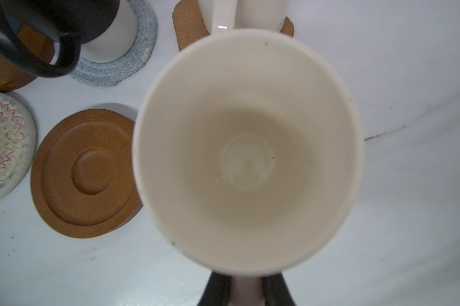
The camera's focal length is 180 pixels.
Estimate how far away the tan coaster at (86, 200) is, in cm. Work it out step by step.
Real size ≈ 10.6 cm
Edges: (78, 112), (89, 237)
Size in the image = √((89 - 78)² + (237 - 112)²) = 125 px
Distance = focal length × real size / size in the image = 180 × 10.6 / 125 = 15.3 cm
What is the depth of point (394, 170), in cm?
16.6
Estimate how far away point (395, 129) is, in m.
0.172
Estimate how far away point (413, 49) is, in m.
0.183
